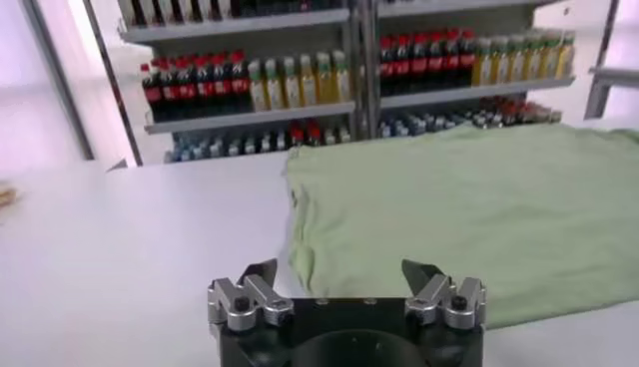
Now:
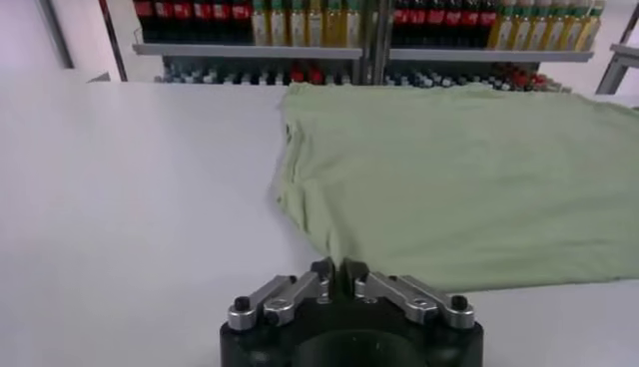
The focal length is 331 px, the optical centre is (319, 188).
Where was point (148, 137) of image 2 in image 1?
[163, 217]
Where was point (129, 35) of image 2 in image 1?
[141, 118]
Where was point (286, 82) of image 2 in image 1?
[287, 141]
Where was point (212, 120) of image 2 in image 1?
[220, 194]
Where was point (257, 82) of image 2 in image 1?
[260, 145]
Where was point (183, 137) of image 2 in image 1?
[195, 214]
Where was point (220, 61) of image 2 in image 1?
[224, 130]
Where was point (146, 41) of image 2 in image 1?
[156, 121]
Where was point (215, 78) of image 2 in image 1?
[220, 146]
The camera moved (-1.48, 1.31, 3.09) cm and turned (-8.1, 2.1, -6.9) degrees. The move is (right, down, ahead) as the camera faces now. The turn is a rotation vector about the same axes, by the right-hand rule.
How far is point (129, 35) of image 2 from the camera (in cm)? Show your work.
In image 1: (141, 118)
Lens distortion: small
With the camera's turn undone = (141, 118) rotated by (8.1, -2.1, 6.9) degrees = (130, 42)
Parallax in y = 42 - 35 = 7 px, too small to triangulate
Estimated depth ≈ 124.8 cm
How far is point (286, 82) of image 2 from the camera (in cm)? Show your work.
In image 1: (287, 141)
Lens distortion: small
With the camera's turn undone = (287, 141) rotated by (8.1, -2.1, 6.9) degrees = (282, 87)
Parallax in y = 87 - 82 = 5 px, too small to triangulate
Estimated depth ≈ 139.9 cm
